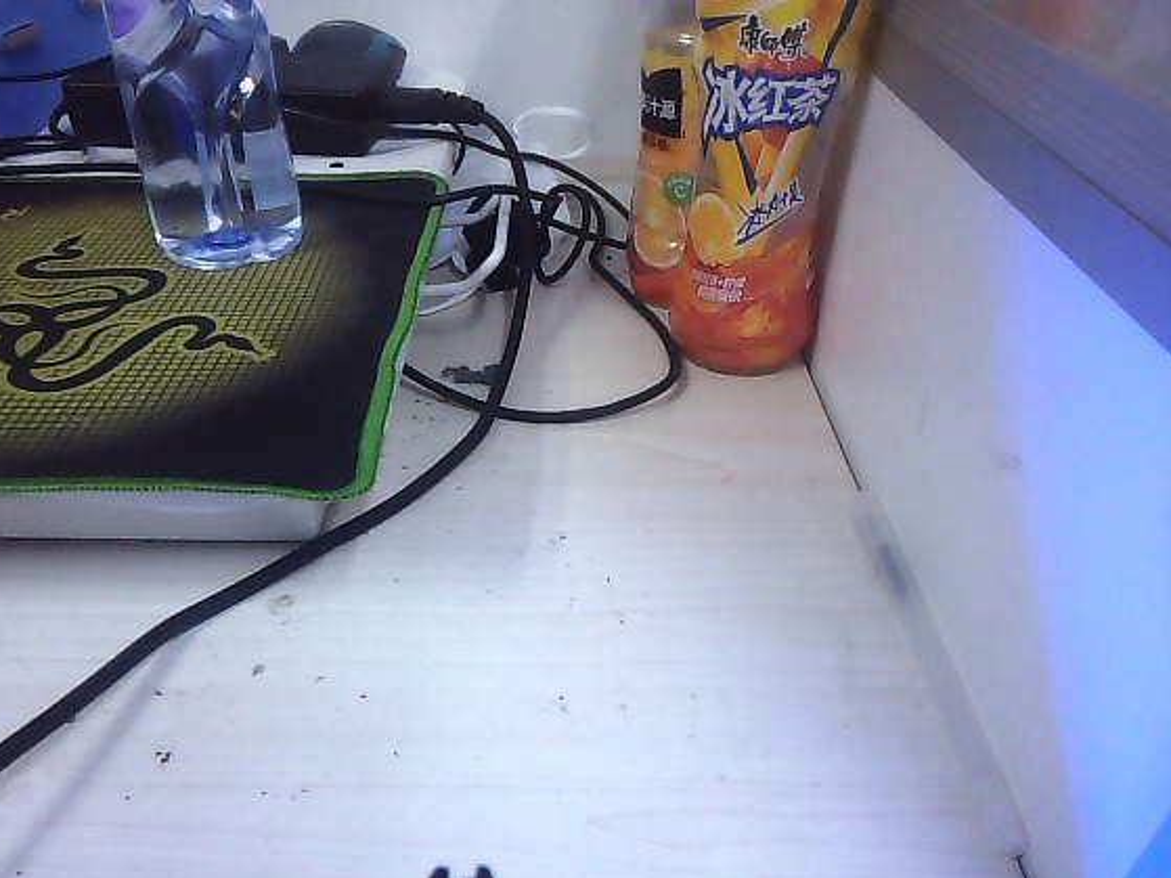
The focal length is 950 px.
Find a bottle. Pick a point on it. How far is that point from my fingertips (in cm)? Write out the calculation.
Where the fingertips would meet: pixel (459, 870), depth ≈ 9.6 cm
Bottle: pixel (193, 63), depth ≈ 33.1 cm
Ahead = object depth - fingertip depth = 33.1 - 9.6 = 23.5 cm
Right of the fingertips ≈ -11.4 cm
Down from the fingertips ≈ -18.8 cm
Total distance = sqrt(ahead^2 + right^2 + down^2) = sqrt(23.5^2 + (-11.4)^2 + (-18.8)^2) = 32.2 cm
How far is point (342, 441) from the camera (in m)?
0.281
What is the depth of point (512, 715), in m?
0.283
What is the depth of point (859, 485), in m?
0.377
